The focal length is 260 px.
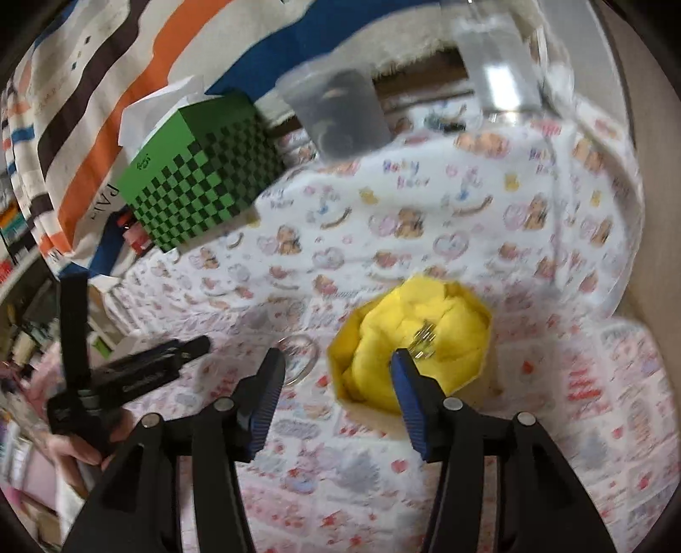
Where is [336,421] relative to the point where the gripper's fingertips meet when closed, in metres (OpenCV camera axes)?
(-0.003, 0.070, 0.058)

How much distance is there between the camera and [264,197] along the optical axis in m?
0.254

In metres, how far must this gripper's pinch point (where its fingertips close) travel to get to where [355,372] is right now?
0.067

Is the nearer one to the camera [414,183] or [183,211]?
[414,183]

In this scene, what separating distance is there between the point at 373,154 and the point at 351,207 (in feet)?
0.180

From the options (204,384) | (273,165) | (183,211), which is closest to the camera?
(183,211)

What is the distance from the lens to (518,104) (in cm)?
15.8

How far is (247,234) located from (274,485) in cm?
25.9

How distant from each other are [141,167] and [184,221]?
9.0cm

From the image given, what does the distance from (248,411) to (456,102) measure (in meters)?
0.336

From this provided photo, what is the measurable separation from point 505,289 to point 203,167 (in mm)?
320

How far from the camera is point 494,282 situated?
0.761 feet

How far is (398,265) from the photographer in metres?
0.273

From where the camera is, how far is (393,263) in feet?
0.892

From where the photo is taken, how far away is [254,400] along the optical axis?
8.0 centimetres

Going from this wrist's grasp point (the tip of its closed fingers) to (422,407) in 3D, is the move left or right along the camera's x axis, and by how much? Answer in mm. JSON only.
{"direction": "right", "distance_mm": 27}

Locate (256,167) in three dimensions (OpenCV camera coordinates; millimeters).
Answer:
(-96, -140, 273)

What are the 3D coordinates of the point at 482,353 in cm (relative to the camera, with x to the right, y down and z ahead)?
(8.5, 3.9, 13.3)

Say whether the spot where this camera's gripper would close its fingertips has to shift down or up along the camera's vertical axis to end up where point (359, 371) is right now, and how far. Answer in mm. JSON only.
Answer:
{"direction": "down", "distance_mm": 27}

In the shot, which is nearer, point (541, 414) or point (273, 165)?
point (541, 414)

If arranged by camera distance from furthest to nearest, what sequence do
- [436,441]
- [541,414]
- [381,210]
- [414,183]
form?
[381,210] > [414,183] > [541,414] > [436,441]

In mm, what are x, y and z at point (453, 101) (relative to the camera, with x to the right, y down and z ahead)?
(133, -214, 223)

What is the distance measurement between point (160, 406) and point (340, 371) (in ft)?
0.921

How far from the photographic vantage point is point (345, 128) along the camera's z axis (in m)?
0.205

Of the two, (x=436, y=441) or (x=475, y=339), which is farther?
(x=475, y=339)

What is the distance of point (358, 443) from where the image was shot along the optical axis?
0.542 feet

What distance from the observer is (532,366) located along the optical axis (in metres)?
0.153
